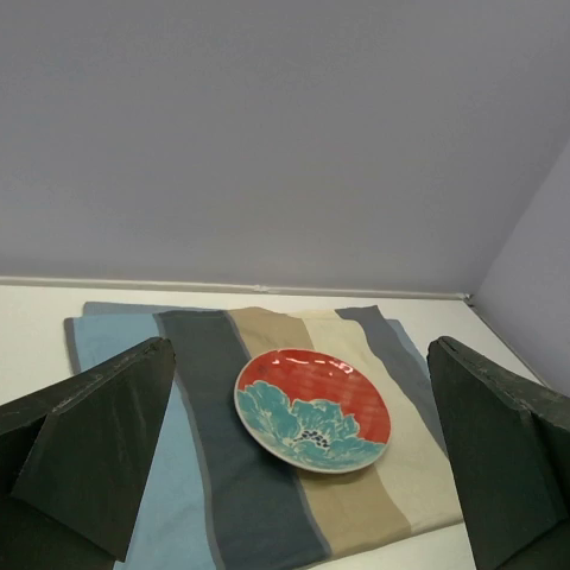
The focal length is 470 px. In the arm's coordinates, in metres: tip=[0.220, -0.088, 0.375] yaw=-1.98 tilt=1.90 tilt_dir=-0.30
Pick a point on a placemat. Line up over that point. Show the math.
Placemat: at (225, 505)
Spot straight below the gripper: below the picture
Error right in the picture ≈ 0.019 m
Error up in the picture ≈ 0.176 m
Picture right, in the arm's axes = (cos(yaw), sin(yaw)) = (cos(-1.98), sin(-1.98)) = (-0.398, -0.917)
Picture up, in the arm's axes = (-sin(yaw), cos(yaw)) = (0.917, -0.398)
Move = error right × picture right + error up × picture up = 0.019 × (-0.398, -0.917) + 0.176 × (0.917, -0.398) = (0.154, -0.087) m
Target = tip + move = (0.220, -0.088) + (0.154, -0.087) = (0.374, -0.175) m
Distance to move = √(0.154² + (-0.087)²) = 0.177 m
Lined up already (within 0.02 m)? 0.177 ≥ 0.02, so no
